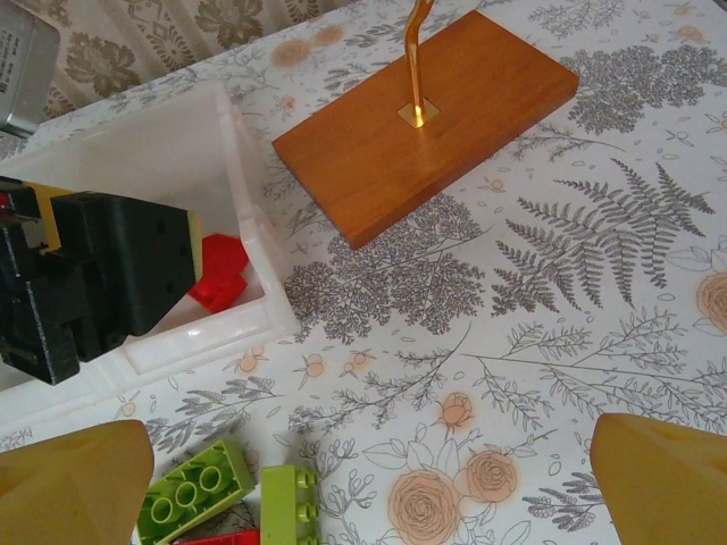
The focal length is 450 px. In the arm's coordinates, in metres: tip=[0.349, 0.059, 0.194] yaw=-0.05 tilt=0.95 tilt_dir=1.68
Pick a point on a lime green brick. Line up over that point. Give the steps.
Lime green brick: pixel (210, 481)
Spot straight below the gripper: (440, 481)
Offset right in the picture: about -0.131 m
Offset up in the picture: about 0.001 m
Picture right, in the arm's axes = (cos(yaw), sin(yaw)) = (cos(-0.05), sin(-0.05)) = (0.999, -0.050)
Picture up, in the arm's axes = (-sin(yaw), cos(yaw)) = (0.050, 0.999)
Move = offset right * picture right + offset up * picture up = -0.131 * (0.999, -0.050) + 0.001 * (0.050, 0.999) = (-0.131, 0.008) m
Target = tip + move = (0.349, 0.059) + (-0.131, 0.008) = (0.218, 0.067) m
Distance to move = sqrt((-0.131)^2 + 0.008^2) = 0.131 m
Lined up before moving (within 0.02 m)? 0.131 >= 0.02, so no
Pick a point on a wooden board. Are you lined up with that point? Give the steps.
Wooden board: pixel (369, 167)
Spot straight below the gripper: (440, 481)
Offset right in the picture: about -0.031 m
Offset up in the picture: about 0.211 m
Picture right, in the arm's axes = (cos(yaw), sin(yaw)) = (cos(-0.05), sin(-0.05)) = (0.999, -0.050)
Picture up, in the arm's axes = (-sin(yaw), cos(yaw)) = (0.050, 0.999)
Move = offset right * picture right + offset up * picture up = -0.031 * (0.999, -0.050) + 0.211 * (0.050, 0.999) = (-0.020, 0.212) m
Target = tip + move = (0.349, 0.059) + (-0.020, 0.212) = (0.329, 0.271) m
Distance to move = sqrt((-0.020)^2 + 0.212^2) = 0.213 m
Lined up (within 0.02 m)? 0.213 >= 0.02, so no
